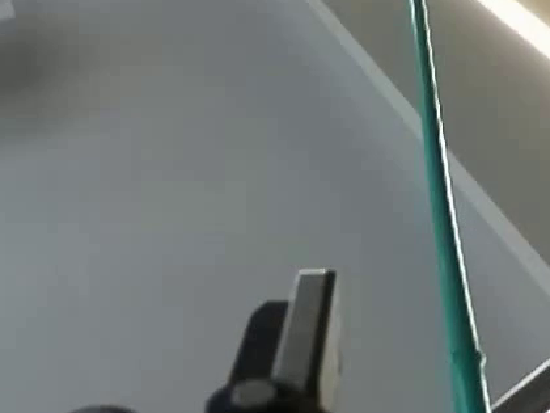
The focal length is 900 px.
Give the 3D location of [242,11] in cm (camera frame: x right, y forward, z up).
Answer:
(-12.5, 385.6, 83.1)

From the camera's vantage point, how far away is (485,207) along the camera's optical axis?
8.161 feet

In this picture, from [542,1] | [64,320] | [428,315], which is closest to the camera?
[428,315]

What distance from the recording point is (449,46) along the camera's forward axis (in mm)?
3213

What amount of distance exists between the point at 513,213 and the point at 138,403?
1.11 metres

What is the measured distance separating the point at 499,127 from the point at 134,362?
51.34 inches

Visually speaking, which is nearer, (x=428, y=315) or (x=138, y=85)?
(x=428, y=315)

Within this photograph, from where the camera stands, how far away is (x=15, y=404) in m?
2.35

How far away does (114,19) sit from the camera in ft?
13.05

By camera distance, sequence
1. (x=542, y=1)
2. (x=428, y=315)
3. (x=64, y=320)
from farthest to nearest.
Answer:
(x=542, y=1), (x=64, y=320), (x=428, y=315)

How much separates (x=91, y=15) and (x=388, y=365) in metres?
2.43

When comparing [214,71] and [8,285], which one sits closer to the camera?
[8,285]

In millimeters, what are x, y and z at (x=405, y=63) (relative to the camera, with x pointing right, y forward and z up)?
(470, 3168, 512)

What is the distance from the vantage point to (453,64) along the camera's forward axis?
3112mm

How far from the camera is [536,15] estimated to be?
10.582 feet

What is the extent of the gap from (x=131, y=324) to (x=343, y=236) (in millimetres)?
636

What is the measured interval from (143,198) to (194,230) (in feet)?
0.87

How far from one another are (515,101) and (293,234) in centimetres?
86.9

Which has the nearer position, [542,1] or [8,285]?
[8,285]

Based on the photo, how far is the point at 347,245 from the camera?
2.59m

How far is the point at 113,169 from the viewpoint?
3085 mm

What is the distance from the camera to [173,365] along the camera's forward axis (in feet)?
7.75

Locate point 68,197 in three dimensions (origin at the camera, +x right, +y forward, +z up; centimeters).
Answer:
(-64.9, 300.6, 3.1)
